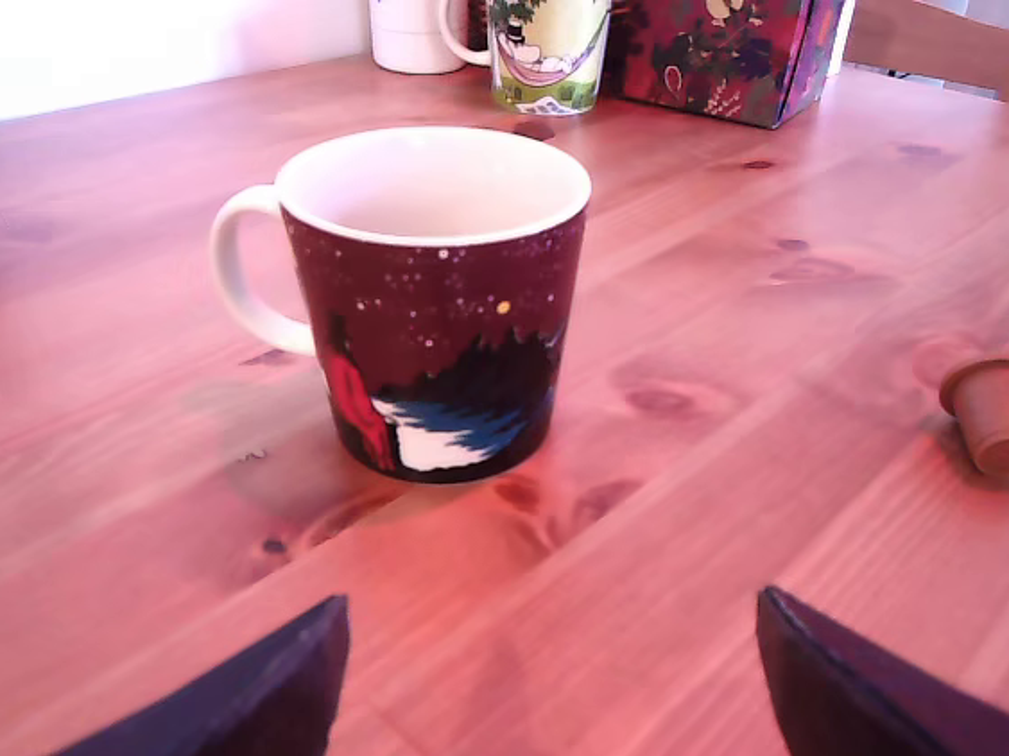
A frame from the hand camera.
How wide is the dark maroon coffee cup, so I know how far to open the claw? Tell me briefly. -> Something like 4.1 inches.
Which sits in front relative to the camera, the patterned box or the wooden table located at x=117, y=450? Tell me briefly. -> It's the wooden table.
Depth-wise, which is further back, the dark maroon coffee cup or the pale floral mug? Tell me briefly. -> The pale floral mug lies farther out.
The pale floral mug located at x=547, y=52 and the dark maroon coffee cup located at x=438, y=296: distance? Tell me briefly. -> That's roughly 14.2 inches.
